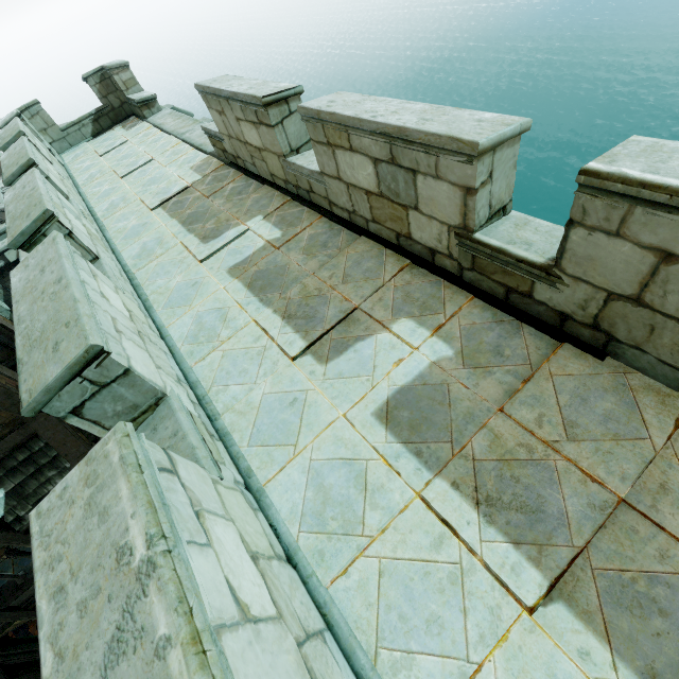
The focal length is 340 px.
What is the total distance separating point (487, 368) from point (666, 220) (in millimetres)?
1495

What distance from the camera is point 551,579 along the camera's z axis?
2.00 metres

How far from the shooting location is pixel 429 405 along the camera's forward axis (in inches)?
112

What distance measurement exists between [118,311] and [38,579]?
2.42 m

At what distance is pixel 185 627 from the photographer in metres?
1.15

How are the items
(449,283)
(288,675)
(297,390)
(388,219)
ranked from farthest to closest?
(388,219) → (449,283) → (297,390) → (288,675)

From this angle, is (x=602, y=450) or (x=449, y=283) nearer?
(x=602, y=450)

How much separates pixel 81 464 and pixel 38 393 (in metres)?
0.85

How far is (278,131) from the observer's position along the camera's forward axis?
183 inches

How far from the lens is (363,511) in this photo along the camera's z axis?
248 centimetres

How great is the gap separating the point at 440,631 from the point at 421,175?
10.9 ft

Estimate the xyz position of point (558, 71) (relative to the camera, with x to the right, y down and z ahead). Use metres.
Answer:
(42.19, -51.58, 65.38)

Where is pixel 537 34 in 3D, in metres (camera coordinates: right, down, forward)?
(43.06, -66.37, 73.88)

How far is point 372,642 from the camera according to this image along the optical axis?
2.07 meters

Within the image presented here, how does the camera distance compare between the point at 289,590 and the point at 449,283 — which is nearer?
the point at 289,590

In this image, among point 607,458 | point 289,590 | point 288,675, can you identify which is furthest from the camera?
point 607,458

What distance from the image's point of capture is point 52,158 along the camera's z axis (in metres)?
8.70

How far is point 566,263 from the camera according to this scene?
95.3 inches

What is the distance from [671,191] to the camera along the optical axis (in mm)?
1699

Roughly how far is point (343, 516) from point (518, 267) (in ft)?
7.89

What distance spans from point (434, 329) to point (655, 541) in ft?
6.69

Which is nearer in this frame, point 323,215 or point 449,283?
point 449,283

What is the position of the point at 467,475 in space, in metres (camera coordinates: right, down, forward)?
(0.92, 0.98, 2.44)
